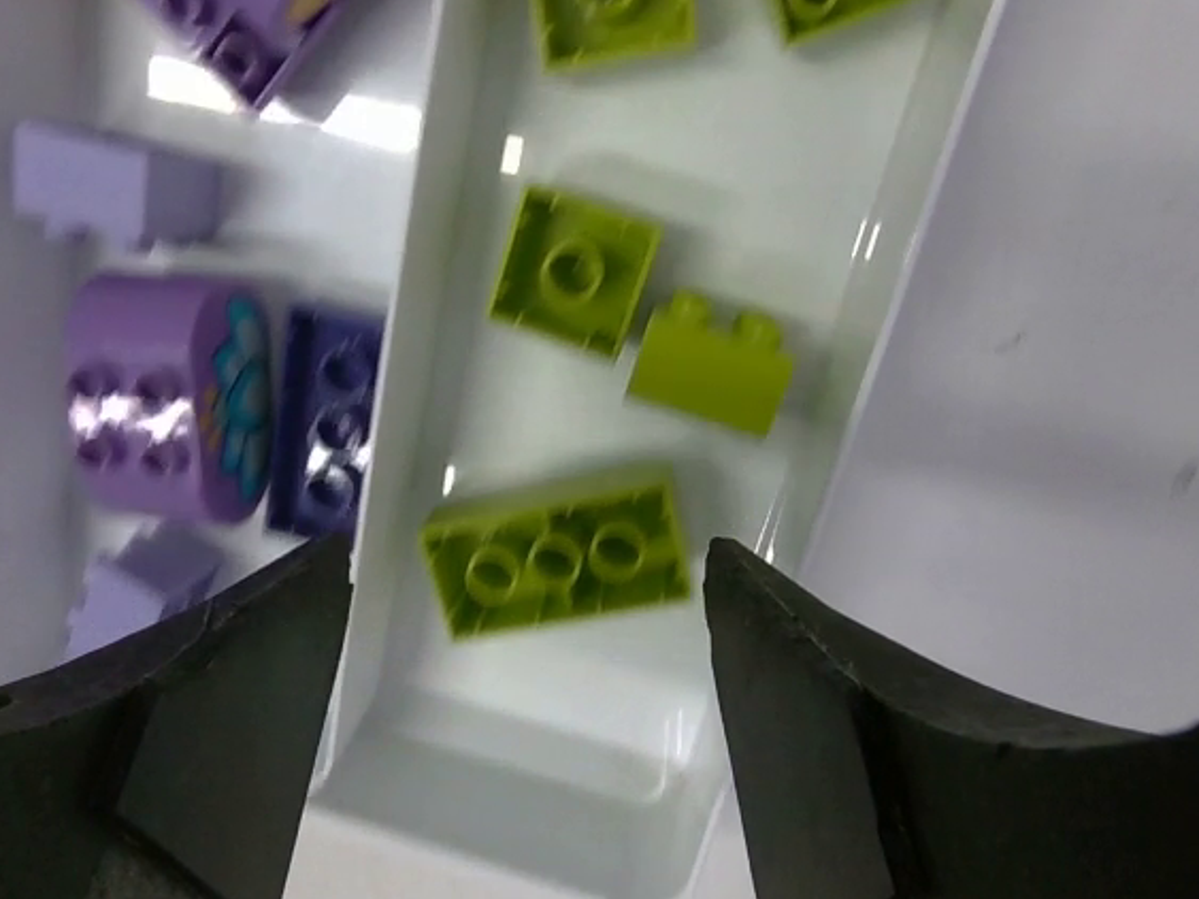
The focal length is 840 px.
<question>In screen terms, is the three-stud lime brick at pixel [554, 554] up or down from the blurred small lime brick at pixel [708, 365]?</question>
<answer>down</answer>
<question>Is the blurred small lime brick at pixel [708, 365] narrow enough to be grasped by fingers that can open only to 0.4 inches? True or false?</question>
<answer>false</answer>
